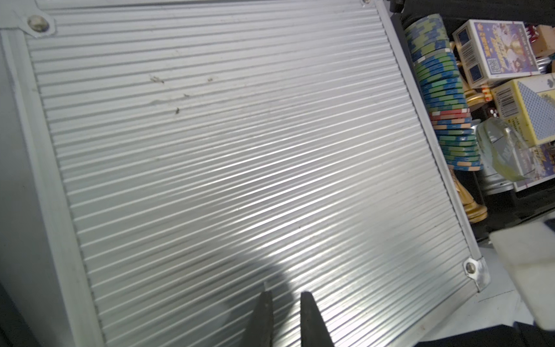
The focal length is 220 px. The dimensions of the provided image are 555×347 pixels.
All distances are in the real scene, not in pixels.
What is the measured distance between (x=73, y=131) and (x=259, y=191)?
3.00 inches

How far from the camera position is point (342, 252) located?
10.7 cm

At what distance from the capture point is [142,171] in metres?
0.087

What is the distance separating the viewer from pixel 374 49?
0.463 ft

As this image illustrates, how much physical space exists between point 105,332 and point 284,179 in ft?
0.284

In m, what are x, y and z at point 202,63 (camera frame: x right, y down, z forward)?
(-0.035, -0.049, 0.104)

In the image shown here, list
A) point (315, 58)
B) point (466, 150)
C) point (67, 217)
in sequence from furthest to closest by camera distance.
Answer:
point (466, 150)
point (315, 58)
point (67, 217)

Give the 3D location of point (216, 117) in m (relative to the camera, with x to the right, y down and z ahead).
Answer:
(-0.028, -0.024, 0.101)

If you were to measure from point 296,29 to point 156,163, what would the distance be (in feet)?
0.334

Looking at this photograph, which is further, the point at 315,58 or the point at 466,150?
the point at 466,150

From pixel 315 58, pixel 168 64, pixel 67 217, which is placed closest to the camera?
pixel 67 217

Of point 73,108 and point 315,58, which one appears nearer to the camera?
point 73,108

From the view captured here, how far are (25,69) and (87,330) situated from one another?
0.094 meters

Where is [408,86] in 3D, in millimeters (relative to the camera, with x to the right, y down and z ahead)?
(84, -52, 142)

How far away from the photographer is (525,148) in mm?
208

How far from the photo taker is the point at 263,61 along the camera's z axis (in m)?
0.114

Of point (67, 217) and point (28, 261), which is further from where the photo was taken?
point (28, 261)

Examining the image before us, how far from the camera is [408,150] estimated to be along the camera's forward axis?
5.26 inches

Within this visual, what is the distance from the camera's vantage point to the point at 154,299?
81 mm

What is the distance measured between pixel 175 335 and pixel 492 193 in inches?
10.46

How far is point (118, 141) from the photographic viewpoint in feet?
0.285

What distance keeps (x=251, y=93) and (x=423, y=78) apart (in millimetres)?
170

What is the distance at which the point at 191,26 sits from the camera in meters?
0.106
